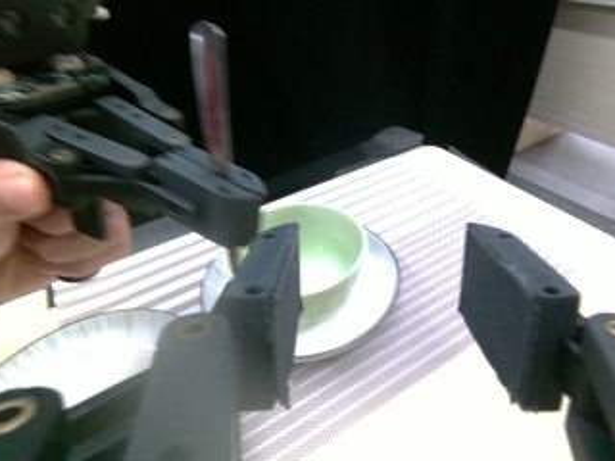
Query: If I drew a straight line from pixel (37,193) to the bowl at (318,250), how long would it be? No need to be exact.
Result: 11 inches
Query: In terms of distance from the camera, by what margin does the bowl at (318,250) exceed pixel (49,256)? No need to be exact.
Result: 8 inches
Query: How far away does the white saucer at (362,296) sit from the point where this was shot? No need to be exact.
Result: 15 inches
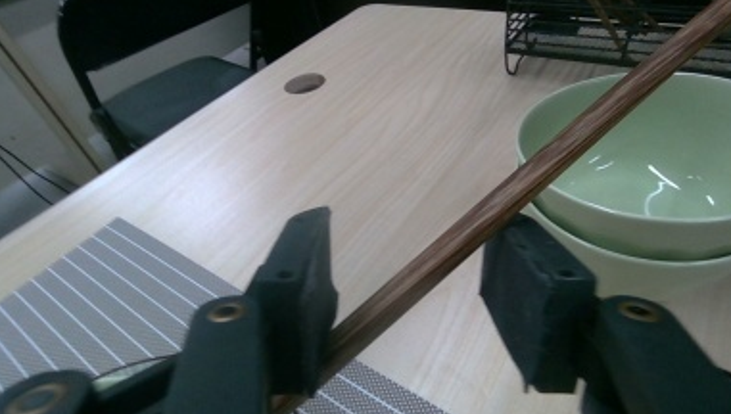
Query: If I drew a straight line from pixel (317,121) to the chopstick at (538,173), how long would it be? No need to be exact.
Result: 14 inches
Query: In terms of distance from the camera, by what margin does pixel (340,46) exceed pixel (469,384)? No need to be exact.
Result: 14 inches
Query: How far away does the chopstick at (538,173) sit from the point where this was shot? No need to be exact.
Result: 4 inches
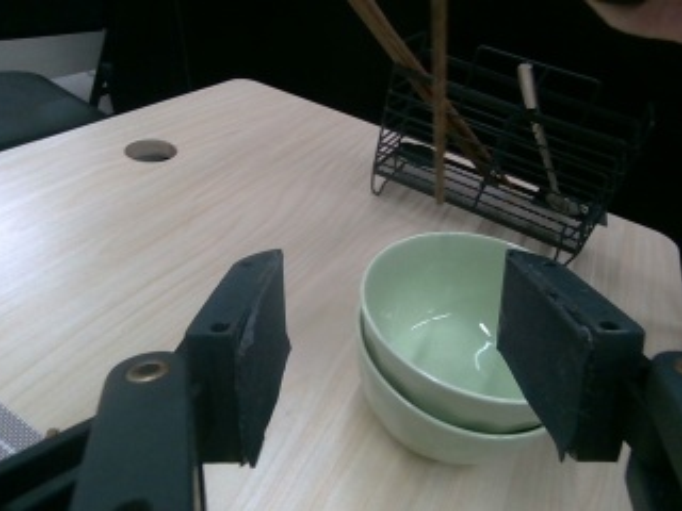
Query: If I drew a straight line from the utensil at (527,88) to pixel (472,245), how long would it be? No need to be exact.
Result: 6 inches
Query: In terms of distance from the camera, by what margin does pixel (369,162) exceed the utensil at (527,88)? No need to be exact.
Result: 7 inches
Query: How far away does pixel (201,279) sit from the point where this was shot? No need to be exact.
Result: 13 inches
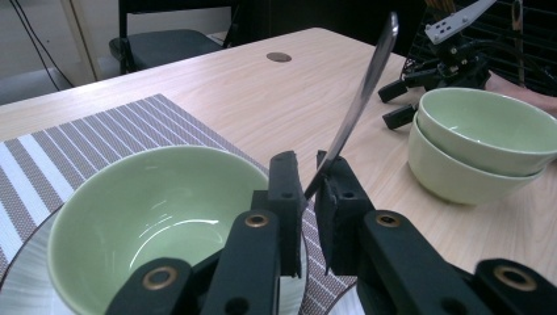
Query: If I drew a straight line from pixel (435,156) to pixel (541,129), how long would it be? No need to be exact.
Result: 4 inches
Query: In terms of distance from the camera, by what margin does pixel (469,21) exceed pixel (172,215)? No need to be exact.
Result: 4 inches
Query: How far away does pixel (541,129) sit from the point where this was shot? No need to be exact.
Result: 11 inches
